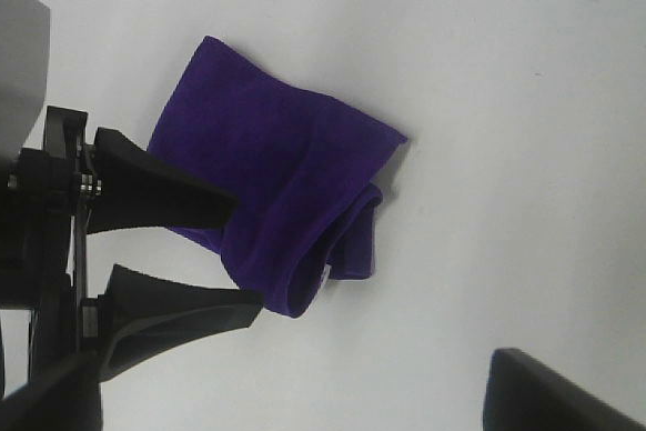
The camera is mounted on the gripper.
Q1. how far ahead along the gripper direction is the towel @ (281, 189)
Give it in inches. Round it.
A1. 11 inches.

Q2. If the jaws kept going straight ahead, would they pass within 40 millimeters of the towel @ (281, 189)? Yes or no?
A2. Yes.

